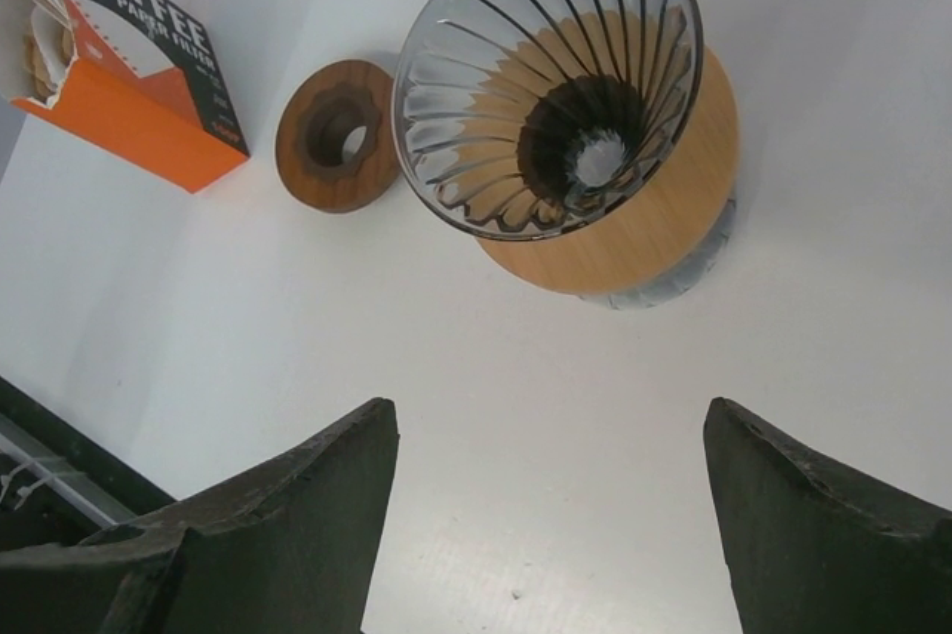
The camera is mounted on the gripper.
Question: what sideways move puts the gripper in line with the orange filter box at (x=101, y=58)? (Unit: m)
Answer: left by 0.259

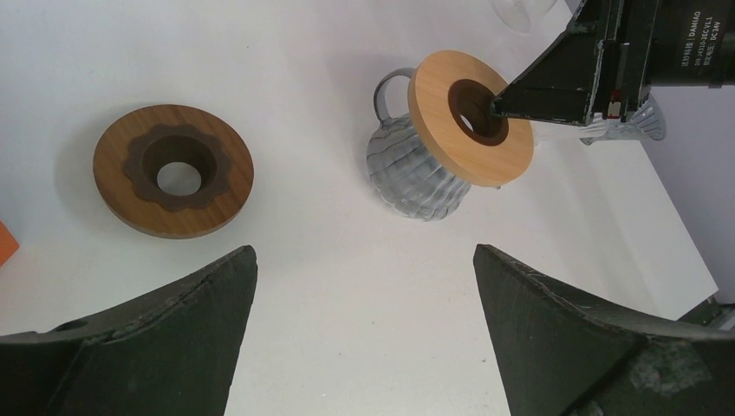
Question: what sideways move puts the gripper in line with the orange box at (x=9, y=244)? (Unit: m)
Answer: left by 0.204

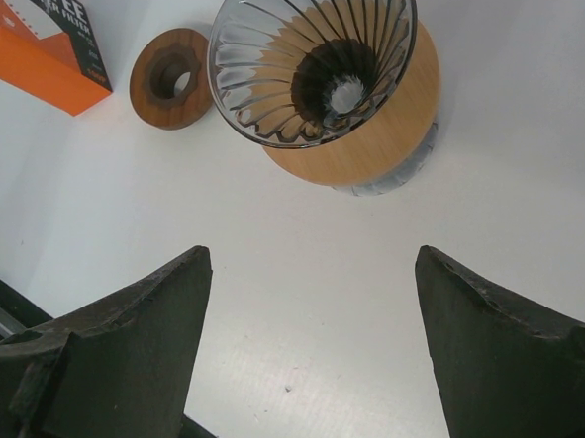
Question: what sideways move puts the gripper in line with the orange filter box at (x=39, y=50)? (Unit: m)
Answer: left by 0.249

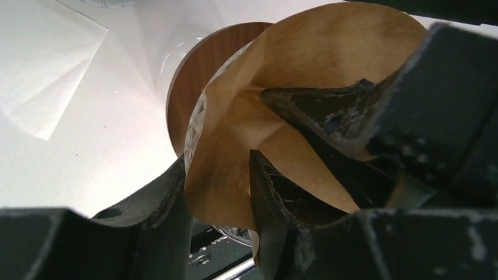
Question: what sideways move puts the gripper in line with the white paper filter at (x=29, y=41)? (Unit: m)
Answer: left by 0.166

